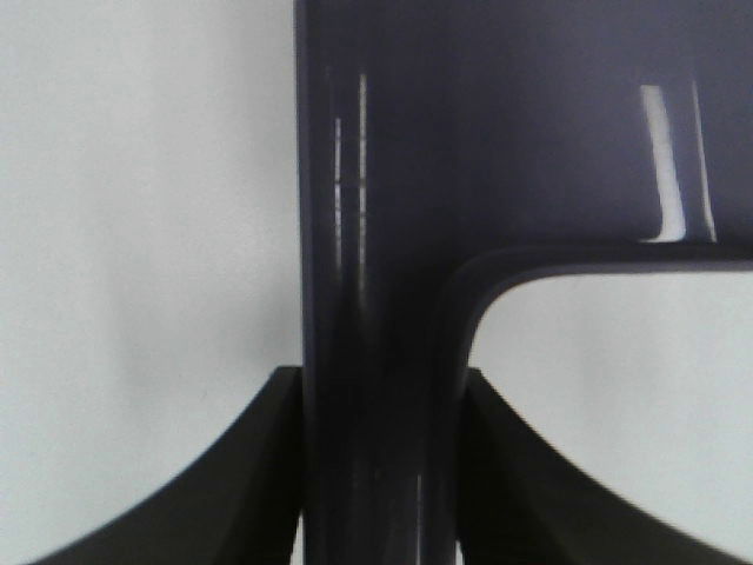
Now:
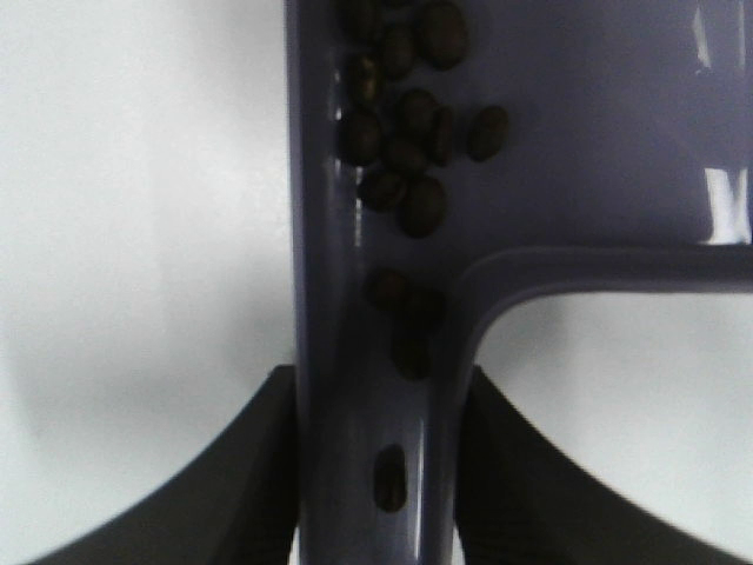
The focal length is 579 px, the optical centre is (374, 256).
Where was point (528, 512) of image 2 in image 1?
on the gripper
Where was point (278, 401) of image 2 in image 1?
on the gripper
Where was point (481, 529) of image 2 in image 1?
on the gripper
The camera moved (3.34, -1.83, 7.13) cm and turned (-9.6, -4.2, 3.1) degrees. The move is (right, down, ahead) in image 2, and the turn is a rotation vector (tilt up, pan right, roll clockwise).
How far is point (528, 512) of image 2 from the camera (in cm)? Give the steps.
Match in image 1: it moves with the camera, so can't triangulate
Depth ≈ 7.0 cm
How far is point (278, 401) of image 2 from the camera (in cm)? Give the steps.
Match in image 1: it moves with the camera, so can't triangulate
Depth ≈ 10.0 cm
